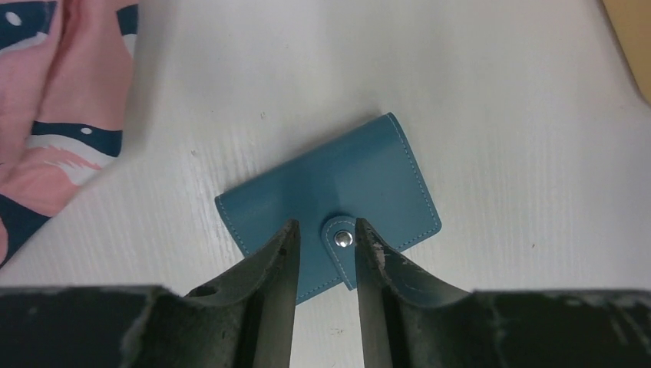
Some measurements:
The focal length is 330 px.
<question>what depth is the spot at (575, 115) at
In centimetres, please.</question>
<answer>I'd estimate 19.9 centimetres.</answer>
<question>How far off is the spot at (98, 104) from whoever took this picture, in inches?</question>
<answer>5.5 inches, roughly.</answer>
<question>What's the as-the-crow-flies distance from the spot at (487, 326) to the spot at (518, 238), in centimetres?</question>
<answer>Somewhere around 20.5 centimetres.</answer>
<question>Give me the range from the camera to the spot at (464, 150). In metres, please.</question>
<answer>The spot at (464, 150) sits about 0.196 metres away.</answer>
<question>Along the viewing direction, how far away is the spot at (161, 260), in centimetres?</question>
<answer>Roughly 18.9 centimetres.</answer>
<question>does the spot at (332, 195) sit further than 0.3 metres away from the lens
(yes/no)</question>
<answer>No.</answer>
